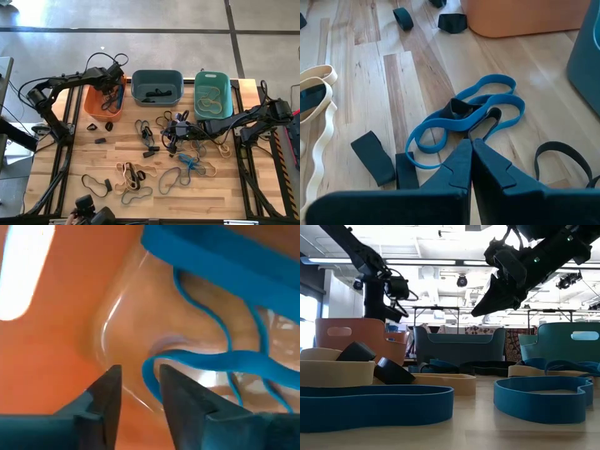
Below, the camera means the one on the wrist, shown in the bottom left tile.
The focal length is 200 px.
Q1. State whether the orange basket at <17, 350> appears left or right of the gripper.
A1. Left.

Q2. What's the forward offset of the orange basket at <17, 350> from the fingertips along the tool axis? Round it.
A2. Around 0.02 m.

